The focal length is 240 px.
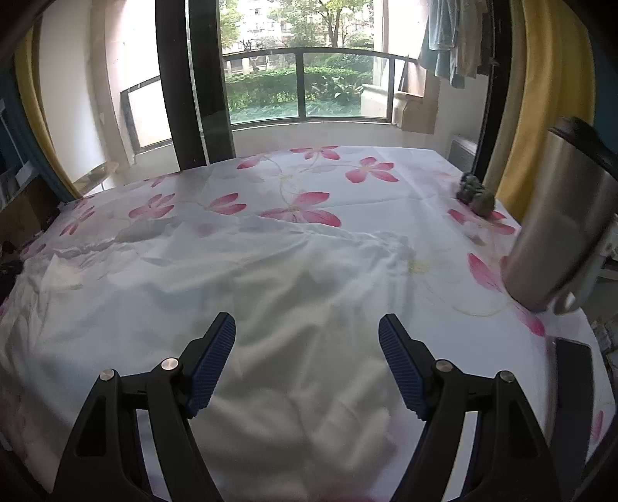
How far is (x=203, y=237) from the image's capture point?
25.6 cm

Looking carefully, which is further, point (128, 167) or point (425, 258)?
point (128, 167)

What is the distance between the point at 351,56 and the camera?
1.301 meters

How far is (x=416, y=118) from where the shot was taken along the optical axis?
4.906 ft

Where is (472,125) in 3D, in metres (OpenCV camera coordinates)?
(1.414, -1.135, 1.458)

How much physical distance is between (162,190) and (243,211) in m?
0.220

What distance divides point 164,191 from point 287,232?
0.280 m

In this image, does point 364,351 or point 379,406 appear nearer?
point 379,406

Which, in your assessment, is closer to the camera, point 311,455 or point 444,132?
point 311,455

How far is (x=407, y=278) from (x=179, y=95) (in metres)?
0.521

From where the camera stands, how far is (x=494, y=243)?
0.693 feet

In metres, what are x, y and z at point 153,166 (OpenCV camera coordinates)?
(-1.312, -0.776, 1.613)

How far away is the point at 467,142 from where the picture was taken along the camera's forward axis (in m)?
1.407

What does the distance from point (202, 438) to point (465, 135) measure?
2330 mm

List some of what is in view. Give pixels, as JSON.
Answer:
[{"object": "steel flask", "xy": [556, 232]}]

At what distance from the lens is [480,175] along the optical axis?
0.520 meters

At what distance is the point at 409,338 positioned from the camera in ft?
0.296

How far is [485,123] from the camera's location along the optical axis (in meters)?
0.433
